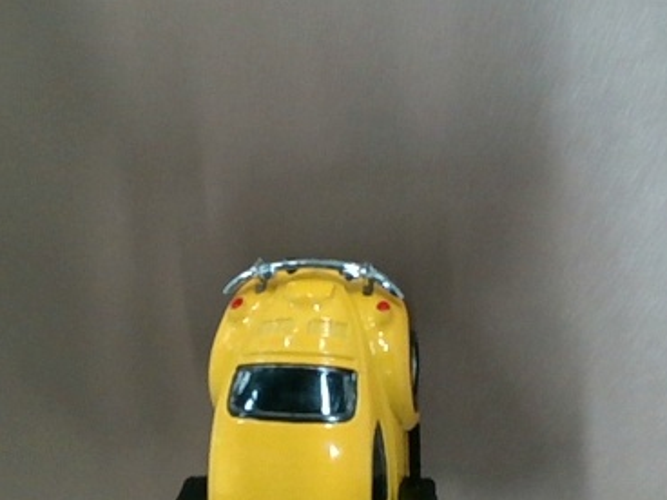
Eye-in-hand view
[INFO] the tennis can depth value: can't see any tennis can
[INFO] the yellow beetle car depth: 14 cm
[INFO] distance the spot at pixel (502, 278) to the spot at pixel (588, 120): 4 cm
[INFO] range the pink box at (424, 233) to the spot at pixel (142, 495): no pink box in this image
